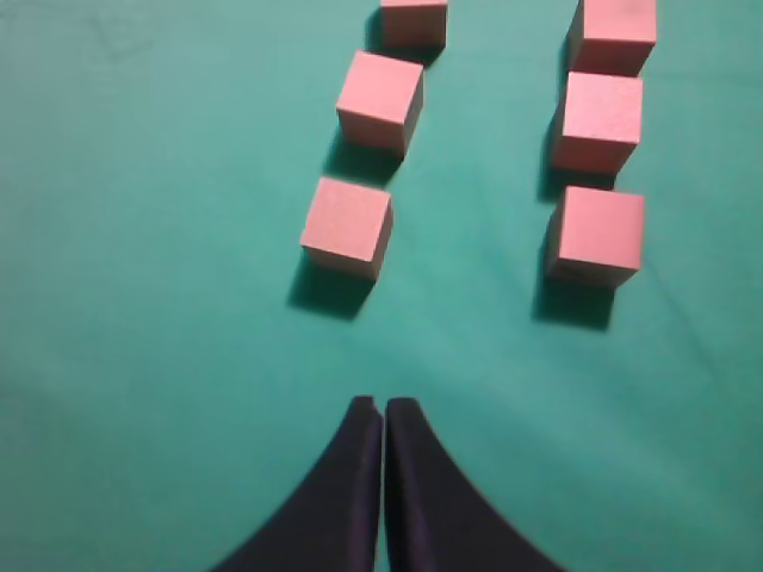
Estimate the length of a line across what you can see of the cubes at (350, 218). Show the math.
Physical span ≈ 3.7 cm
Opposite edges: (335, 269), (361, 186)
Span in pixels = √((361 − 335)² + (269 − 186)²) = 87 px
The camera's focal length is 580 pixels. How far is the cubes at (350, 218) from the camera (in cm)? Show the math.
Depth = focal length × physical span ÷ span in pixels = 580 × 3.7 ÷ 87 = 24.7 cm
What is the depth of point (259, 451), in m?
0.241
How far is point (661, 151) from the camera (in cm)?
26.2
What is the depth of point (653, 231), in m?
0.253
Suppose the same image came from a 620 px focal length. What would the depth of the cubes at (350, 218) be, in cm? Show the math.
Depth = focal length × physical span ÷ span in pixels = 620 × 3.7 ÷ 87 = 26.4 cm
